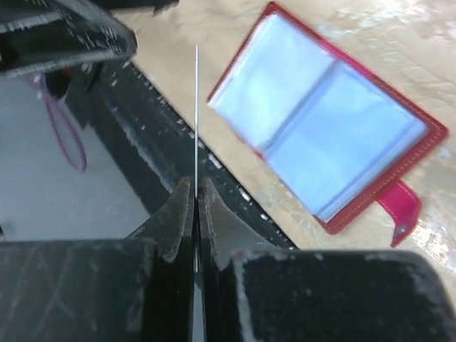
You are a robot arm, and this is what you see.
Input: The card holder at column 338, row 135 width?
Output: 0.100 metres
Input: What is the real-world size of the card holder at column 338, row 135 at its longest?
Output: 0.178 metres
